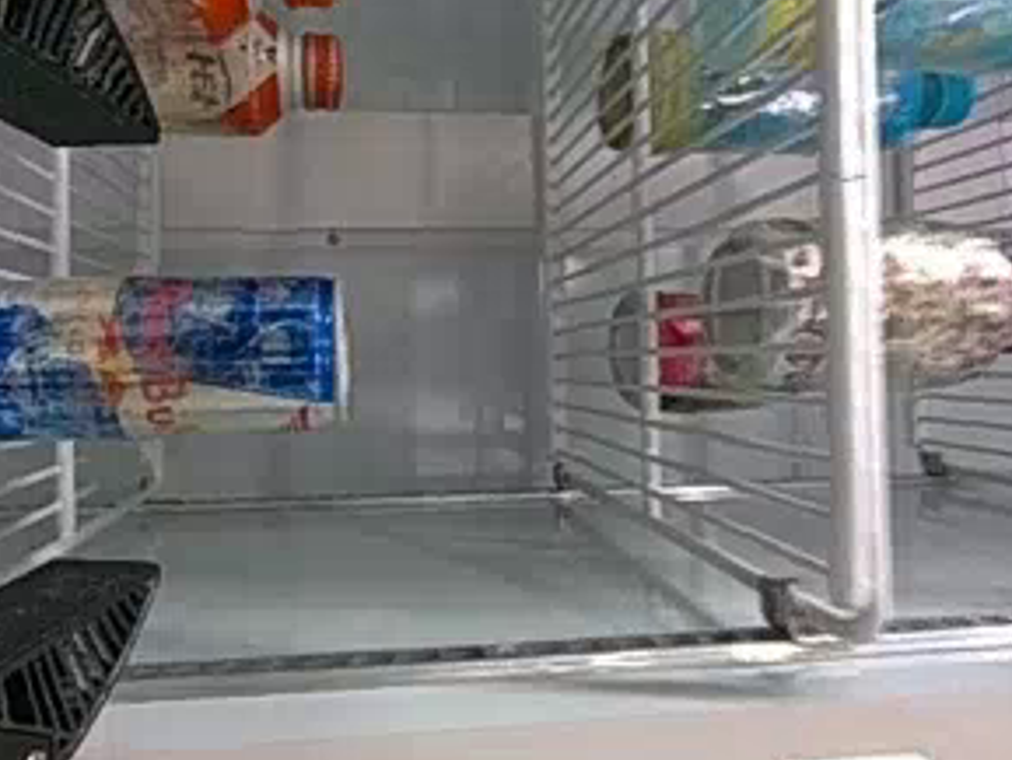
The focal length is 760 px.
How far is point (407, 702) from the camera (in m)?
0.224
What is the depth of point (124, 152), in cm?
51.3
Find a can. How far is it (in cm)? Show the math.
Pixel: (138, 358)
Edge pixels: (121, 282), (125, 436)
Size in pixels = sqrt((125 - 121)^2 + (436 - 282)^2) = 154 px
True size ≈ 4.9 cm
Depth = focal length * true size / size in pixels = 760 * 4.9 / 154 = 24.2 cm
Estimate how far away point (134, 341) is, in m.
0.231
